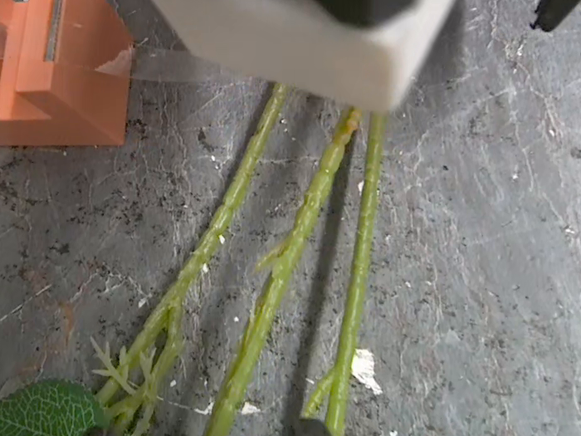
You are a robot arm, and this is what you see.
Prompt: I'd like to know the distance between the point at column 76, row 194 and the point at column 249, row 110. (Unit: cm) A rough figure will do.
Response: It's about 7 centimeters.

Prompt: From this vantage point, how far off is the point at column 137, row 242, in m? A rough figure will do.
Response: About 0.20 meters from the camera.

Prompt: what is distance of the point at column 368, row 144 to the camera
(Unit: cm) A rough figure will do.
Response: Depth: 20 centimeters.

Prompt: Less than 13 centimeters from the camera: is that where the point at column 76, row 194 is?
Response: No

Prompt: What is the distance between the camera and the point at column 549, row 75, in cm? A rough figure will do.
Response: I'd say 19 centimeters.

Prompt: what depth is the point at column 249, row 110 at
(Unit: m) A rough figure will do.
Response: 0.20 meters from the camera.

